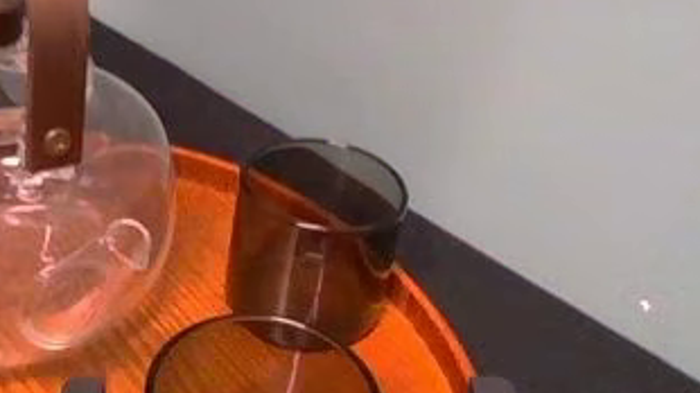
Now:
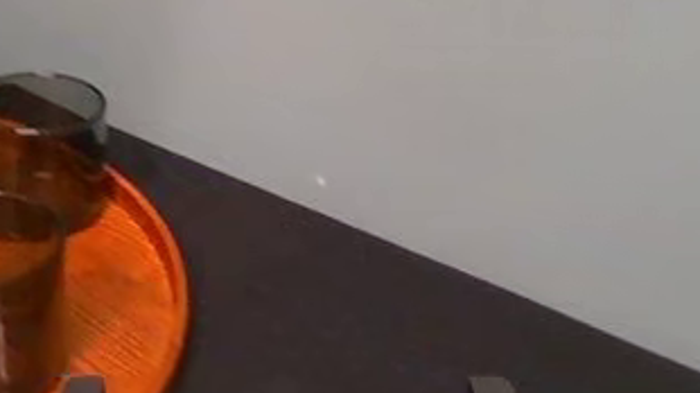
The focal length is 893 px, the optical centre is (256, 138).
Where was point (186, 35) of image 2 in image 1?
[491, 102]
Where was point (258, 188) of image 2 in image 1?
[561, 301]
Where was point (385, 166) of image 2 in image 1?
out of view
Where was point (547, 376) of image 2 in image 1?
out of view
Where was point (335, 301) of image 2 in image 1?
out of view
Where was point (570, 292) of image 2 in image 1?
out of view
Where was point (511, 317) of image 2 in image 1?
out of view
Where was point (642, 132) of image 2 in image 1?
out of view
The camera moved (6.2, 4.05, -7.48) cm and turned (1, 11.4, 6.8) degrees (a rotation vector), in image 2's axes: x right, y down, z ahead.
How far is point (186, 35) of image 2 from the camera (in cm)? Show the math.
Match in image 1: (491, 102)
Lens distortion: small
Without the rotation = (491, 102) rotated by (-1, -11.4, -6.8) degrees = (304, 102)
Shift in x = 304 - 186 = 118 px
Pixels from centre = 304 - 256 = 48 px
Depth = (focal length * move right - pixels from centre * move ahead) / shift = (893 * 6.2 - 48 * (-7.48)) / 118 = (5536.6 - (-359.04)) / 118 = 5895.64 / 118 = 50.0 cm
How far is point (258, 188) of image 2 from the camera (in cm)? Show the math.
Match in image 1: (561, 301)
Lens distortion: small
Without the rotation = (561, 301) rotated by (-1, -11.4, -6.8) degrees = (391, 284)
Shift in x = 391 - 258 = 133 px
Pixels from centre = 391 - 256 = 135 px
Depth = (focal length * move right - pixels from centre * move ahead) / shift = (893 * 6.2 - 135 * (-7.48)) / 133 = (5536.6 - (-1009.8)) / 133 = 6546.4 / 133 = 49.2 cm
